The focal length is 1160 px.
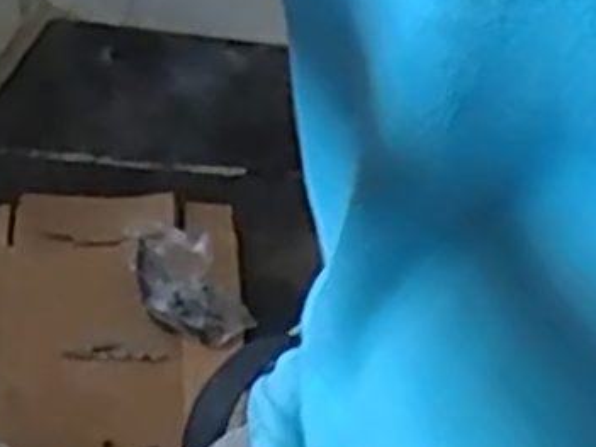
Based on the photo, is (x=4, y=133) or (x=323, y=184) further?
(x=4, y=133)

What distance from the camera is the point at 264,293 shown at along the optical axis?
92.3cm

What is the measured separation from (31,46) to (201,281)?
45.8 centimetres

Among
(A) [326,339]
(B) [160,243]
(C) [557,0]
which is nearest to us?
(C) [557,0]

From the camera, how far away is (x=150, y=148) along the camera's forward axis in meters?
1.091

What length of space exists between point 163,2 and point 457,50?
3.948ft

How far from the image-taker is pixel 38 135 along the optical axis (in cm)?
111.7

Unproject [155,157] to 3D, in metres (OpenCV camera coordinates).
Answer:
(-0.132, -0.062, 1.079)

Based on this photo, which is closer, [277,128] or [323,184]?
[323,184]

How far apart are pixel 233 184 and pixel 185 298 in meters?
0.163

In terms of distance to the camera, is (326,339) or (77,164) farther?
(77,164)

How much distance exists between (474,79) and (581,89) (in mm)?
20

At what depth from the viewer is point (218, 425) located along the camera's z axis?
427 millimetres

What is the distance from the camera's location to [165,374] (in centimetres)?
87.1

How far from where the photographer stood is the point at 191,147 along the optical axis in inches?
42.98

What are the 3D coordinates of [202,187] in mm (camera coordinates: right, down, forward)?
(-84, -32, 1028)

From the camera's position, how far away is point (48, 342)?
897 millimetres

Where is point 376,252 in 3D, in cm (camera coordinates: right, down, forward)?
(1.9, 0.7, 27.6)

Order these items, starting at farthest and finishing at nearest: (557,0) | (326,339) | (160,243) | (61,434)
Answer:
(160,243) → (61,434) → (326,339) → (557,0)

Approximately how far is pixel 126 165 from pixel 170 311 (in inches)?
8.73

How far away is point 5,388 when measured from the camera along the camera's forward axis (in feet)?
2.823

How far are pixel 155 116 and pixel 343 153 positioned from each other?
0.846 metres

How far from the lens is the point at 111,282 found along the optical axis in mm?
945
